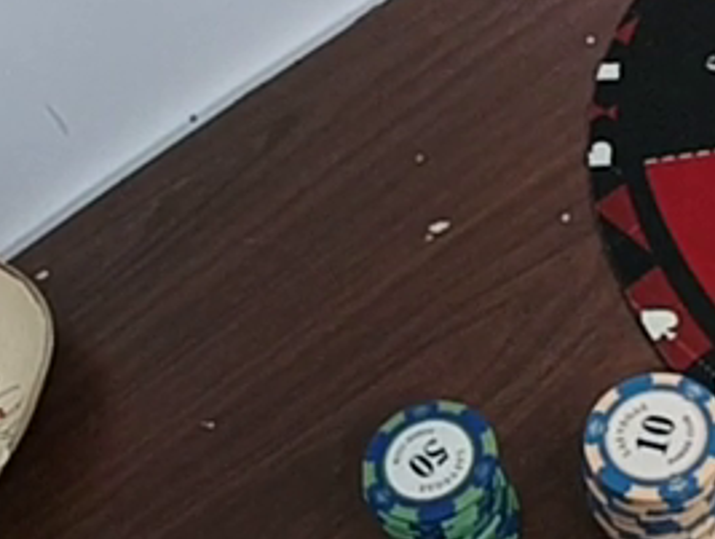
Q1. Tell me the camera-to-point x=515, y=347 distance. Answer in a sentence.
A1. The distance from the camera to point x=515, y=347 is 13.1 inches.

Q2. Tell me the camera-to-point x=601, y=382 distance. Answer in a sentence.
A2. The distance from the camera to point x=601, y=382 is 12.2 inches.

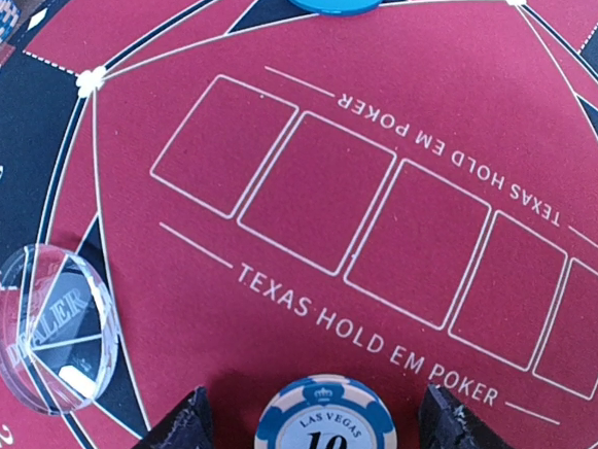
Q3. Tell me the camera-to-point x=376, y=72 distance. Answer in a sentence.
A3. The distance from the camera to point x=376, y=72 is 4.7 inches.

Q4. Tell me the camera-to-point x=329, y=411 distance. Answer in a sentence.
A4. The distance from the camera to point x=329, y=411 is 3.3 inches.

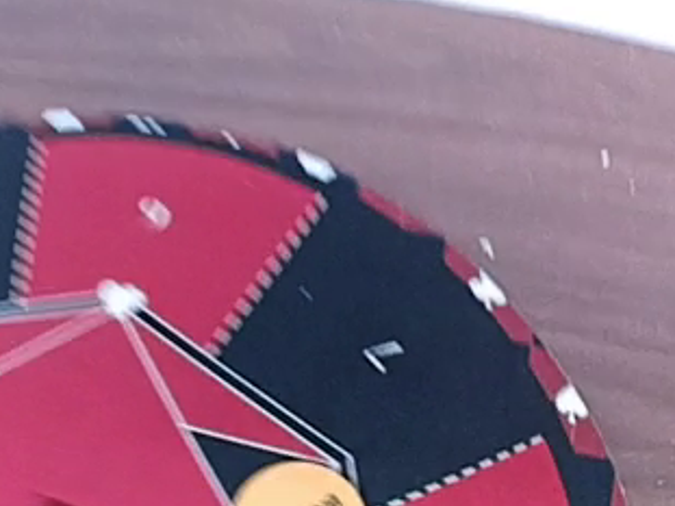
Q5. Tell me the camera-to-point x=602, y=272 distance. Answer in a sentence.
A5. The distance from the camera to point x=602, y=272 is 12.6 inches.

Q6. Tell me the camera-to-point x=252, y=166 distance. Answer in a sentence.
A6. The distance from the camera to point x=252, y=166 is 13.2 inches.

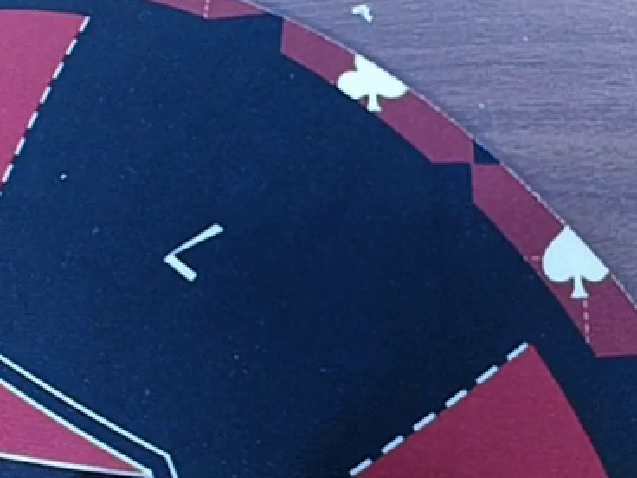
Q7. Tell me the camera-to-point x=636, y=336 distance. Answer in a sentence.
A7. The distance from the camera to point x=636, y=336 is 4.2 inches.

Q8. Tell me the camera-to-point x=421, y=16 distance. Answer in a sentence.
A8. The distance from the camera to point x=421, y=16 is 5.4 inches.

